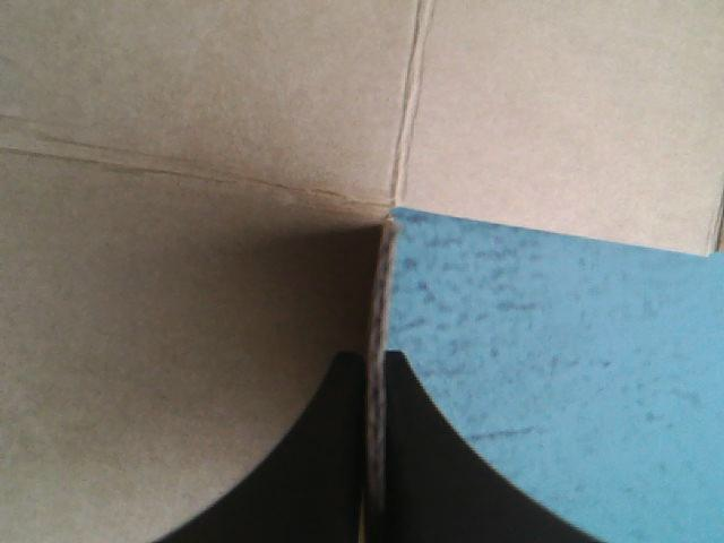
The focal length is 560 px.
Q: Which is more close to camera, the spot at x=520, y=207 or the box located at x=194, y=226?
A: the box located at x=194, y=226
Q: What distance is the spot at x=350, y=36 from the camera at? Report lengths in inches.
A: about 6 in
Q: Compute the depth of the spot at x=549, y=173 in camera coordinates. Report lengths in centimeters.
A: about 19 cm
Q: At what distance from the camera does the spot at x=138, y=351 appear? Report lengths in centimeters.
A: about 16 cm
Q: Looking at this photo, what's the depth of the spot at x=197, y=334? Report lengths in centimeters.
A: about 16 cm
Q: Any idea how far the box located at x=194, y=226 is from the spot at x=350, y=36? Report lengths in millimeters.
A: about 71 mm
